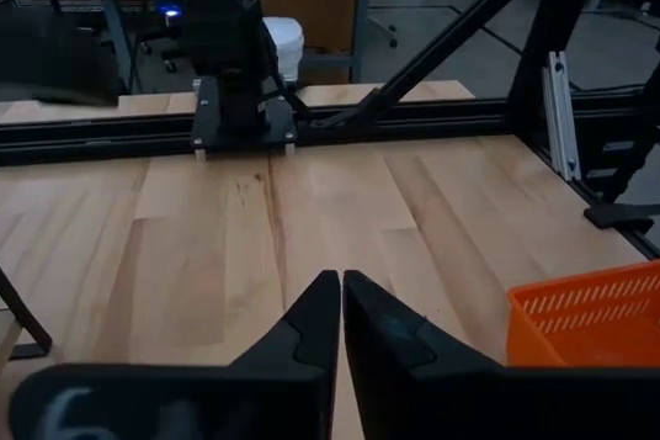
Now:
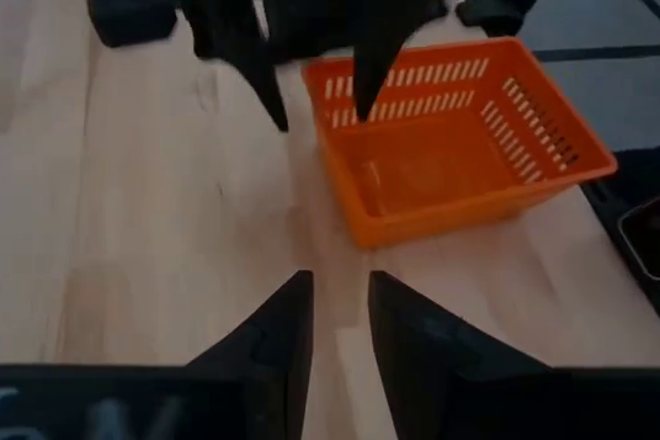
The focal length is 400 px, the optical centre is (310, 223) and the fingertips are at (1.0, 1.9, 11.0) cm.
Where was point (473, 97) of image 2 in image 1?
[648, 305]
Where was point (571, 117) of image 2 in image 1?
out of view
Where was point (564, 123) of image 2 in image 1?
out of view
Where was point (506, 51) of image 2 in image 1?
out of view
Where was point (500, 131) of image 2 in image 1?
out of view
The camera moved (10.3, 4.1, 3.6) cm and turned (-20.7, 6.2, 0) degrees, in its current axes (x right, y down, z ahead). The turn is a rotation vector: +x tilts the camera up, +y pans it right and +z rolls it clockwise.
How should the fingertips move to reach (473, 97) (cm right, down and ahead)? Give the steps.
Match in image 1: (648, 305)
Lens distortion: small
With the camera's turn undone = (648, 305) rotated by (20.7, -6.2, 0) degrees = (578, 158)
Parallax in x = 578 - 473 = 105 px
Pixels from centre = 578 - 310 = 268 px
Depth = (focal length * move right - pixels from centre * move ahead) / parallax = (400 * 10.3 - 268 * 3.6) / 105 = (4120 - 964.8) / 105 = 3155.2 / 105 = 30.0 cm
Right of the camera = (x - centre x) * depth / focal length = (473 - 310) * 30.0 / 400 = 12.2 cm
Down from the camera = (y - centre y) * depth / focal length = (97 - 223) * 30.0 / 400 = -9.4 cm
Offset = (right, down, depth) - fingertips = (12.2, -9.4, 30.0) - (1.0, 1.9, 11.0) = (11.2, -11.3, 19.0) cm
Is that point where the fingertips would close? no
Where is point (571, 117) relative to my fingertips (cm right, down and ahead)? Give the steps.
Match in image 1: out of view, so can't triangulate
Estimated depth ~ 23.5 cm
Right of the camera ~ 15.6 cm
Down from the camera ~ -6.3 cm
Offset = (right, down, depth) - fingertips = (15.6, -6.3, 23.5) - (1.0, 1.9, 11.0) = (14.6, -8.2, 12.5) cm
Is that point where the fingertips would close? no
